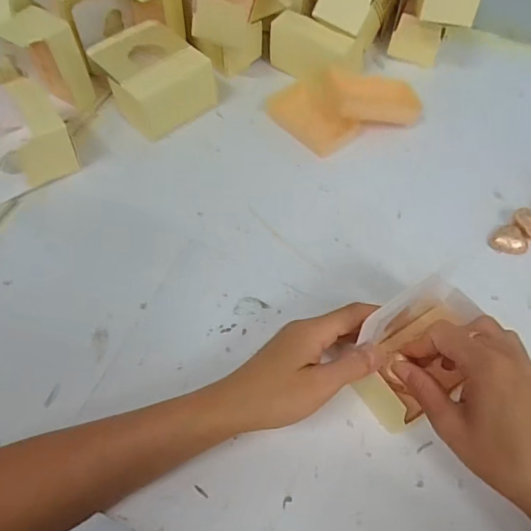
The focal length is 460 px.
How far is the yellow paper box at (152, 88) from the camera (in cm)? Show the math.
Endpoints: (129, 27), (186, 123)
Actual size ≈ 12.7 cm
Apparent size = √((186 - 129)² + (123 - 27)²) = 112 px
Depth = focal length × actual size / apparent size = 460 × 12.7 / 112 = 52.2 cm
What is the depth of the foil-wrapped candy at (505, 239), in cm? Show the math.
Endpoints: (487, 239), (528, 240)
Actual size ≈ 3.9 cm
Apparent size = √((528 - 487)² + (240 - 239)²) = 41 px
Depth = focal length × actual size / apparent size = 460 × 3.9 / 41 = 43.8 cm
